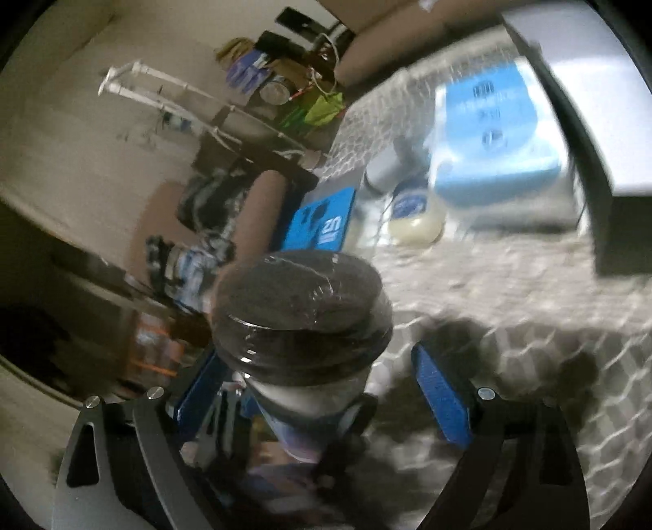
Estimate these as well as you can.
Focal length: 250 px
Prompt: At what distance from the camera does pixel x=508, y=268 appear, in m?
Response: 0.186 m

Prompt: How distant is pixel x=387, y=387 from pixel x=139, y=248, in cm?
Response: 147.3 cm

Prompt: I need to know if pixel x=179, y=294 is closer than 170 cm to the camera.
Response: yes

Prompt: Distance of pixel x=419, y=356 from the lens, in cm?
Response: 10.2 cm

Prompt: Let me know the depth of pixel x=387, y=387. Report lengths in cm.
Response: 25.0 cm

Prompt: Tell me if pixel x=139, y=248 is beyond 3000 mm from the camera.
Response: no

